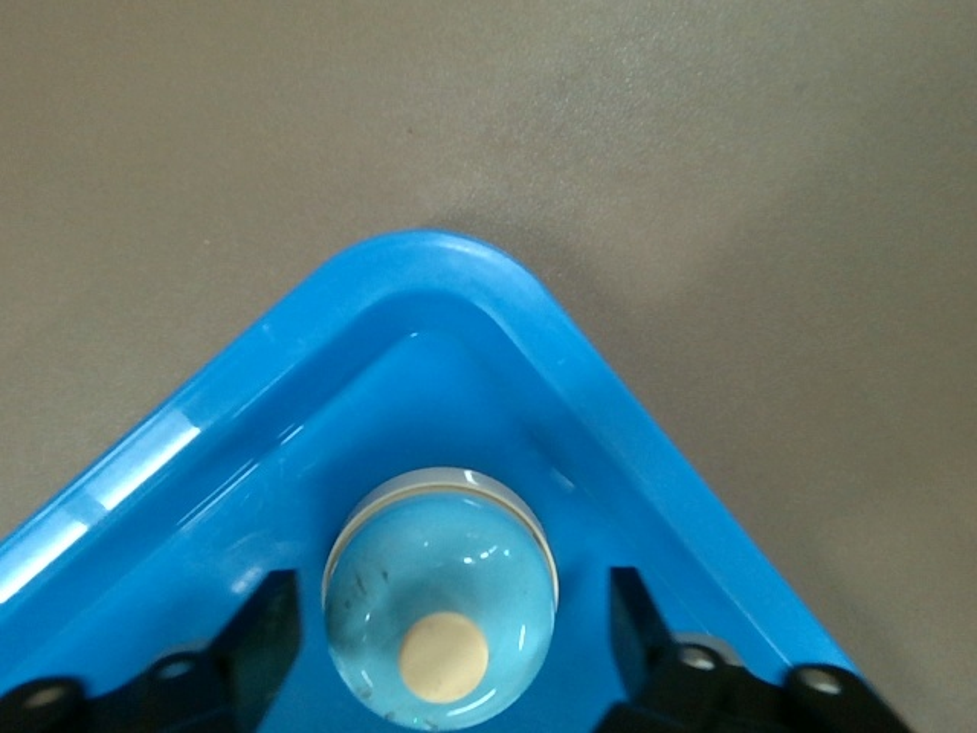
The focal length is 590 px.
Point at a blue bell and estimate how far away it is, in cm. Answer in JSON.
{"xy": [441, 593], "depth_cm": 13.4}
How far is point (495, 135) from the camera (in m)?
0.165
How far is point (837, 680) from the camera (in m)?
0.097
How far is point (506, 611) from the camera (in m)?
0.138
